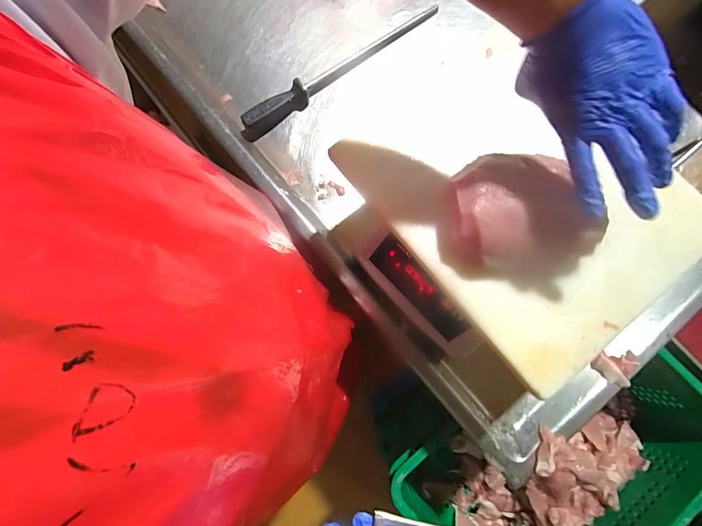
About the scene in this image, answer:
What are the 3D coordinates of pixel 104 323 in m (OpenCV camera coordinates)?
(-0.106, 0.026, 0.160)

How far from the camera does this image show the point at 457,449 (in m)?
0.83

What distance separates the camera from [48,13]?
0.609ft

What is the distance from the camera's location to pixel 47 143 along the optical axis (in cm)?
15.3

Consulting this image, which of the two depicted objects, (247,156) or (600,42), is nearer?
(600,42)

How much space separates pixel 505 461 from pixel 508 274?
0.969ft

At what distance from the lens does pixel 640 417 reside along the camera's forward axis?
81.5cm

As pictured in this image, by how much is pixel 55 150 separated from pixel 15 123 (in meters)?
0.01

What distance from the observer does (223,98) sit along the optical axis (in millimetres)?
663

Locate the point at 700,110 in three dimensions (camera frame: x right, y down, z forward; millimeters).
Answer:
(615, -269, 655)

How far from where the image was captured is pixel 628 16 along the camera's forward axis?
0.26 m

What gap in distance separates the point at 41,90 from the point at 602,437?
94.4 centimetres

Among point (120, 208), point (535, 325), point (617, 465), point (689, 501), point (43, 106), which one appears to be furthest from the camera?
point (617, 465)

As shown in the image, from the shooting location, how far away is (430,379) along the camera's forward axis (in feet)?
1.78

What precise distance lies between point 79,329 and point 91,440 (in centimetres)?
4.3

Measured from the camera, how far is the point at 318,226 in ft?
2.01

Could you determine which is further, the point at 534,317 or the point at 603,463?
the point at 603,463

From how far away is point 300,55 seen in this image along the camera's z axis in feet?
2.22

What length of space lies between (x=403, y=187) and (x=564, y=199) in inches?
6.44

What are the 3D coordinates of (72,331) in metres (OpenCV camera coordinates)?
(-0.111, 0.027, 0.148)

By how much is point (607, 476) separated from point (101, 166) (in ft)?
2.97

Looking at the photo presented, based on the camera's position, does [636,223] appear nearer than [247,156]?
Yes

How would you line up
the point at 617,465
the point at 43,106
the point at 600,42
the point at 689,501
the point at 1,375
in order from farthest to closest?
the point at 617,465, the point at 689,501, the point at 600,42, the point at 43,106, the point at 1,375
